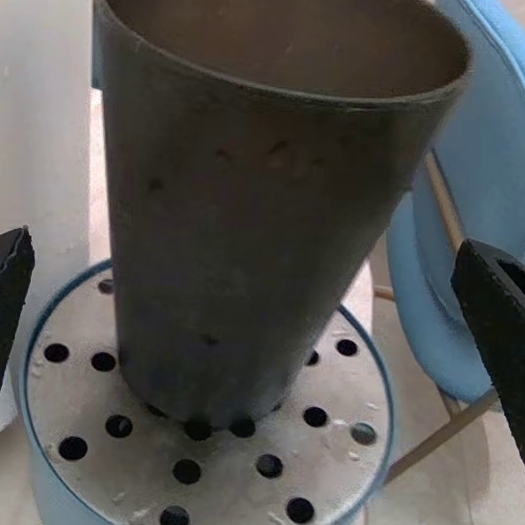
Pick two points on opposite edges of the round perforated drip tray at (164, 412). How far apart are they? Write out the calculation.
True span ≈ 10.9 cm
Edge pixels: (24, 387), (387, 454)
Span in pixels = √((387 − 24)² + (454 − 387)²) = 369 px
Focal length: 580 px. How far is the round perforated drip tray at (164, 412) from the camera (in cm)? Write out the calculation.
Depth = focal length × true span ÷ span in pixels = 580 × 10.9 ÷ 369 = 17.1 cm
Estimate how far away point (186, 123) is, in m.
0.10
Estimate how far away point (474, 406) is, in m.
0.72
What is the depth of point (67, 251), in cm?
21.0
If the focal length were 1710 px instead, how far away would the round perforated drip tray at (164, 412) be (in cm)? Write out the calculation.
Depth = focal length × true span ÷ span in pixels = 1710 × 10.9 ÷ 369 = 50.5 cm
